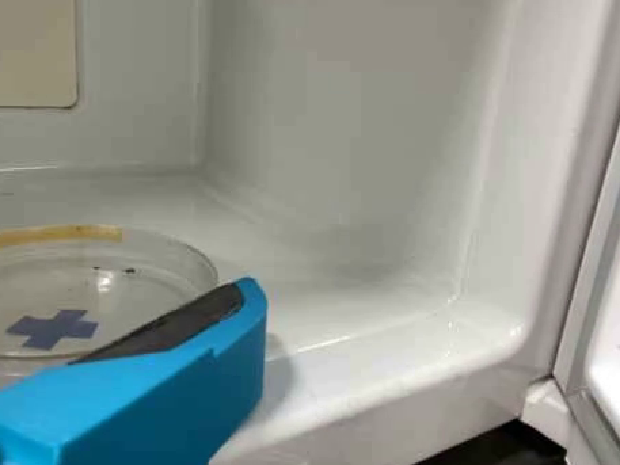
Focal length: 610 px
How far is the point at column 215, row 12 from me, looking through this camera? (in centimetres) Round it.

I'd say 33 centimetres.

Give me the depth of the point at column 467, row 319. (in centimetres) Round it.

Somewhere near 21 centimetres.

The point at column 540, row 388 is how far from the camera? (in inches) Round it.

Close to 8 inches.

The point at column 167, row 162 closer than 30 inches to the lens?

Yes

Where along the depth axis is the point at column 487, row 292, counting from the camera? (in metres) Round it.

Roughly 0.21 metres.

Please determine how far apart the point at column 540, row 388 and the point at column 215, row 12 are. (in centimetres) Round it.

That's roughly 25 centimetres.

